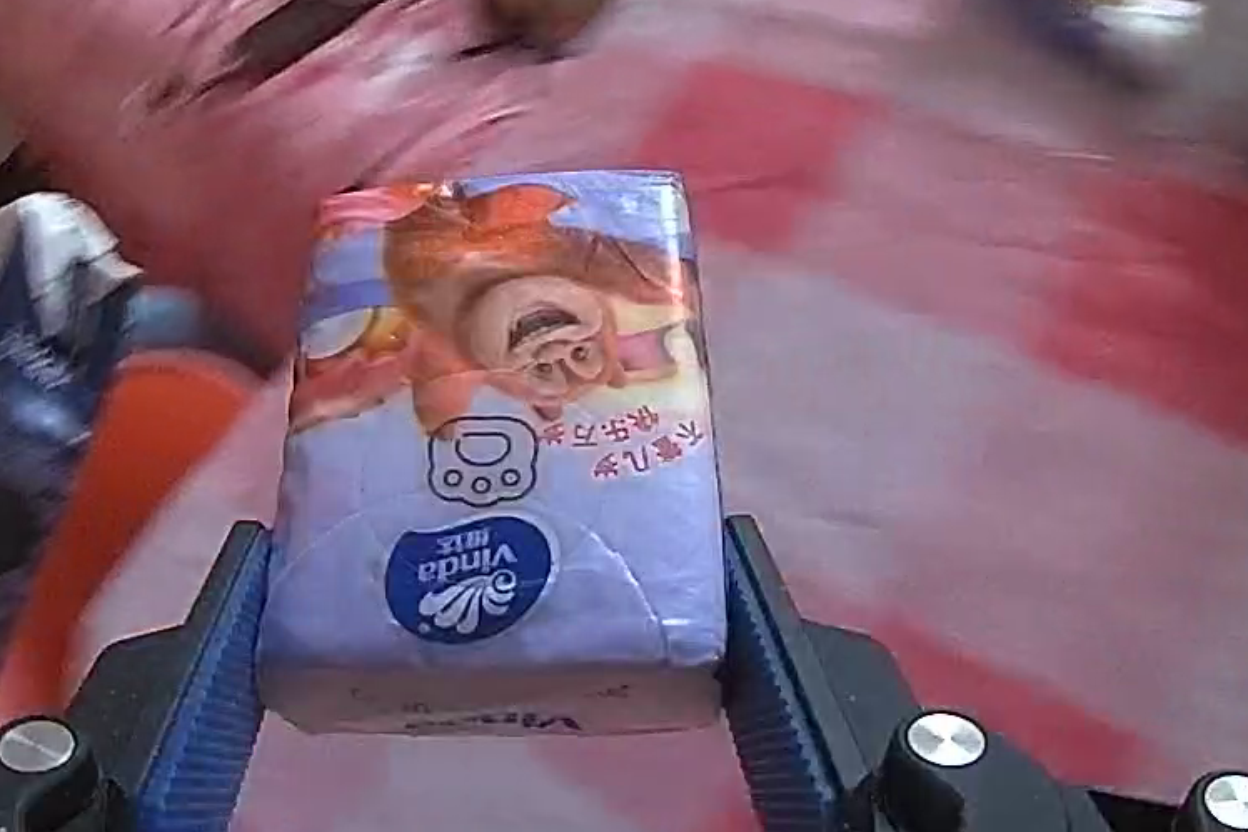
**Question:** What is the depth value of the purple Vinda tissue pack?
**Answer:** 112 mm

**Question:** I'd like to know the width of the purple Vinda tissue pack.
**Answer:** 49 mm

